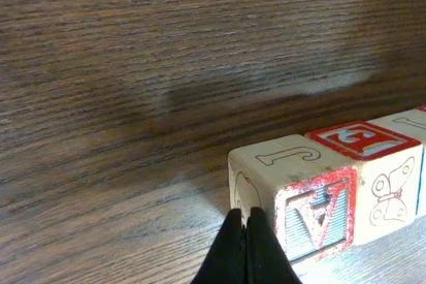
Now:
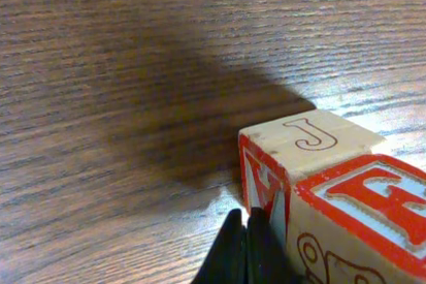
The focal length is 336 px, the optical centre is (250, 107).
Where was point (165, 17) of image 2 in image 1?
[83, 48]
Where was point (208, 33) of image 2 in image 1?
[129, 60]
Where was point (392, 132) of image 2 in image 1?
hidden
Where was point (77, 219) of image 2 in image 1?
[12, 249]
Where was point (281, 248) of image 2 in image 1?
on the gripper
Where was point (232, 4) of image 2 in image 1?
[151, 30]
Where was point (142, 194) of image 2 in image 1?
[78, 219]
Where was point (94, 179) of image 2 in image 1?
[25, 208]
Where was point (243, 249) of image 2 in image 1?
on the gripper
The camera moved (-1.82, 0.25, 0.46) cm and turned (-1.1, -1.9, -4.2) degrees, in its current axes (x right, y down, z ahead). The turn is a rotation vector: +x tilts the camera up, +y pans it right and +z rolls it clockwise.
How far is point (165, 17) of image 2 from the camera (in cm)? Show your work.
Match in image 1: (83, 48)
Lens distortion: small
With the camera's turn undone = (83, 48) rotated by (1.1, 1.9, 4.2) degrees = (101, 31)
Shift in x = 101 - 165 = -64 px
Pixels from centre = 101 - 250 = -149 px
Depth = (focal length * move right - pixels from centre * move ahead) / shift = (336 * (-1.82) - (-149) * 0.46) / (-64) = (-611.52 - (-68.54)) / (-64) = -542.98 / (-64) = 8.5 cm
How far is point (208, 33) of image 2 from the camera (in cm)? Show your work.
Match in image 1: (129, 60)
Lens distortion: small
With the camera's turn undone = (129, 60) rotated by (1.1, 1.9, 4.2) degrees = (145, 46)
Shift in x = 145 - 208 = -63 px
Pixels from centre = 145 - 250 = -105 px
Depth = (focal length * move right - pixels from centre * move ahead) / shift = (336 * (-1.82) - (-105) * 0.46) / (-63) = (-611.52 - (-48.3)) / (-63) = -563.22 / (-63) = 8.9 cm
